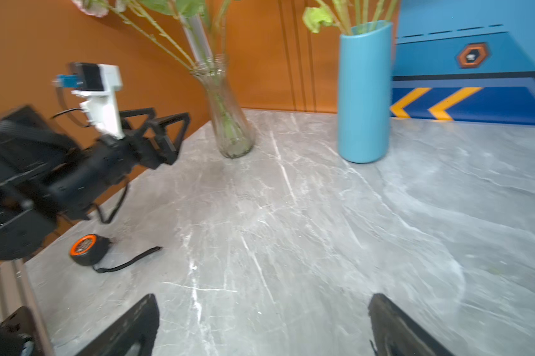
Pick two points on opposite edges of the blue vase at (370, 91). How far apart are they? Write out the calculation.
True size ≈ 8.4 cm
Edge pixels: (338, 90), (390, 92)
Apparent size = sqrt((390 - 338)^2 + (92 - 90)^2) = 52 px
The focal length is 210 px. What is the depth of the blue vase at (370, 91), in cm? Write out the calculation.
Depth = focal length * true size / apparent size = 210 * 8.4 / 52 = 33.9 cm
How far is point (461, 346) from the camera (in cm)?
21.4
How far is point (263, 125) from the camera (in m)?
0.666
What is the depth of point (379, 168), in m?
0.414
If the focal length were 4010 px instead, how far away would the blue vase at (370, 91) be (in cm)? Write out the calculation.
Depth = focal length * true size / apparent size = 4010 * 8.4 / 52 = 647.8 cm
